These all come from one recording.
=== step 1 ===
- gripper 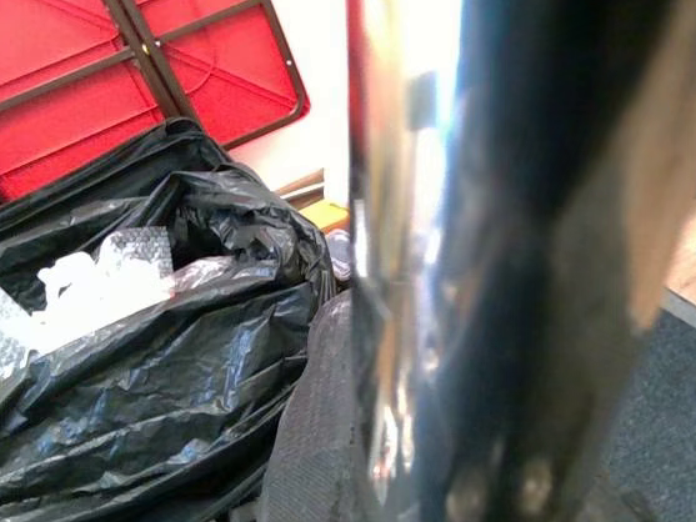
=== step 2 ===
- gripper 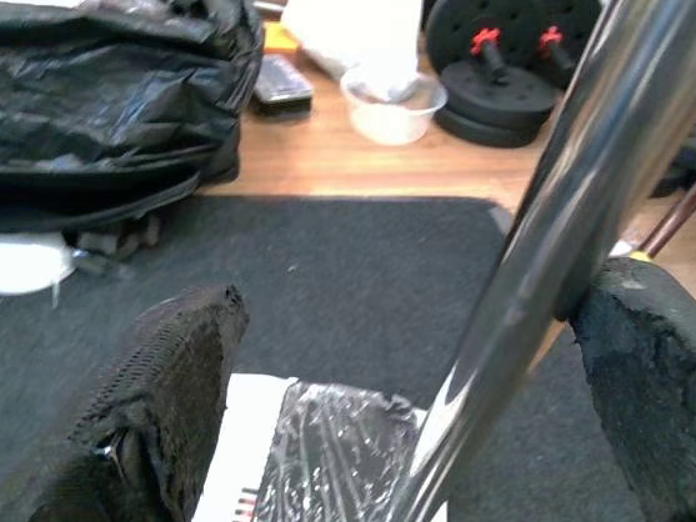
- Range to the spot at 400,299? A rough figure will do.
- approx. 54cm
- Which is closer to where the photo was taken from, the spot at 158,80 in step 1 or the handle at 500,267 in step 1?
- the handle at 500,267 in step 1
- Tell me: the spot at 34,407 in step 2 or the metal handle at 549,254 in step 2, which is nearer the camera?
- the metal handle at 549,254 in step 2
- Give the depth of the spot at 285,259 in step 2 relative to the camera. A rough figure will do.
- approx. 56cm
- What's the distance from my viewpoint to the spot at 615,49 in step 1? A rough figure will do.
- approx. 6cm
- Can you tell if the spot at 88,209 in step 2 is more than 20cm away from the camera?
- yep
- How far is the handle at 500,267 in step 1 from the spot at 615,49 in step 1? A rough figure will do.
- approx. 3cm
